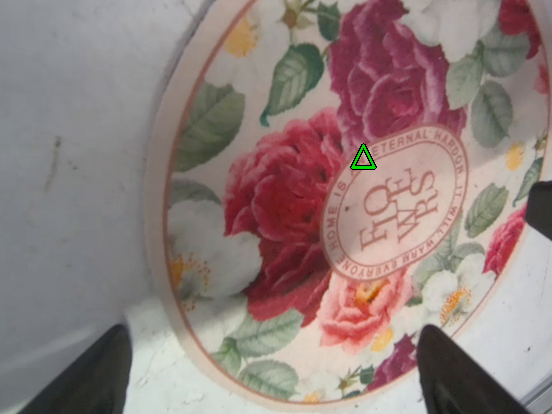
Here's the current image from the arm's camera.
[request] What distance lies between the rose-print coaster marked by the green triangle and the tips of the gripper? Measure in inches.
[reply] Roughly 2.4 in
